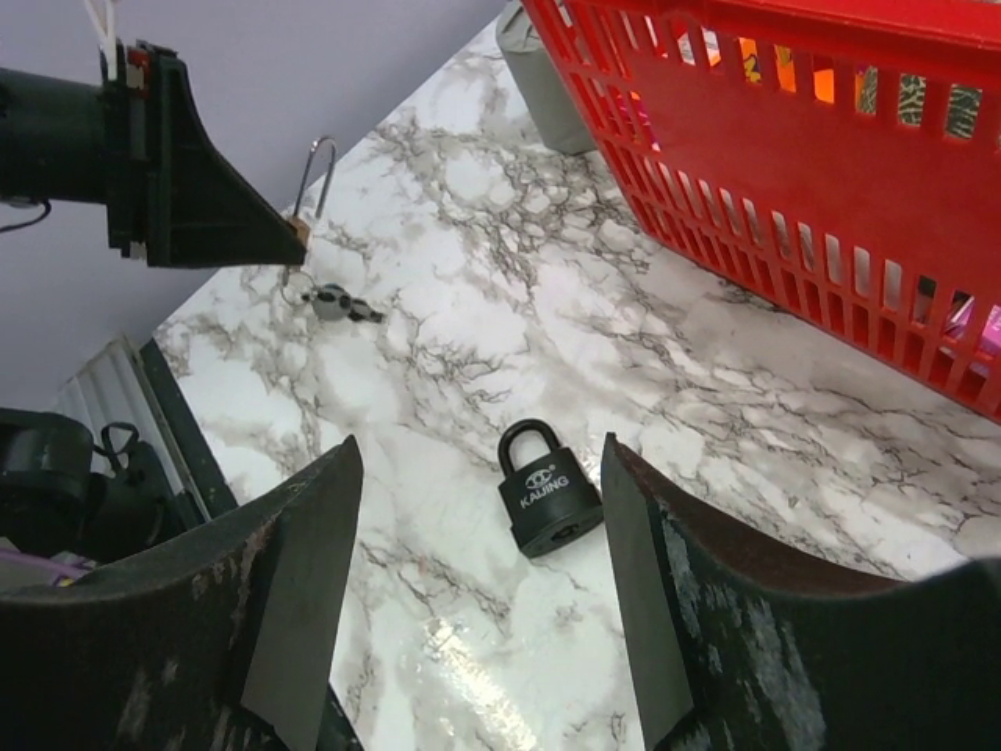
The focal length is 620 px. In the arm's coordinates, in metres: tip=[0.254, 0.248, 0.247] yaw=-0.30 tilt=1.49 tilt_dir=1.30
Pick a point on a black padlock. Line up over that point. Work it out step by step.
Black padlock: pixel (551, 499)
Spot straight below the gripper: (655, 648)
Offset right in the picture ≈ -0.044 m
Offset up in the picture ≈ 0.081 m
Picture right, in the arm's axes = (cos(yaw), sin(yaw)) = (cos(-0.30), sin(-0.30)) = (0.955, -0.296)
Picture up, in the arm's axes = (-sin(yaw), cos(yaw)) = (0.296, 0.955)
Move = offset right × picture right + offset up × picture up = -0.044 × (0.955, -0.296) + 0.081 × (0.296, 0.955) = (-0.018, 0.090) m
Target = tip + move = (0.254, 0.248) + (-0.018, 0.090) = (0.236, 0.338) m
Length of the move = √((-0.018)² + 0.090²) = 0.092 m
Lined up before the move (within 0.02 m)? 0.092 ≥ 0.02, so no
